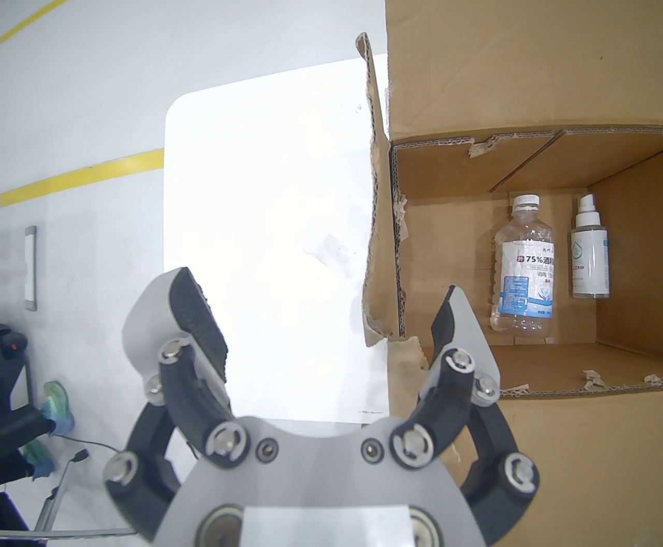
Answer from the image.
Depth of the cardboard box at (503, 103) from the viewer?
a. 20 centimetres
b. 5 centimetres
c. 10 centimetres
a
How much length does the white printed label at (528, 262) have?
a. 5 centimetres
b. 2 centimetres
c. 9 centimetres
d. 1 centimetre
c
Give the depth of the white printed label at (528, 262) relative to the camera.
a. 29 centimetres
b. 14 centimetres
a
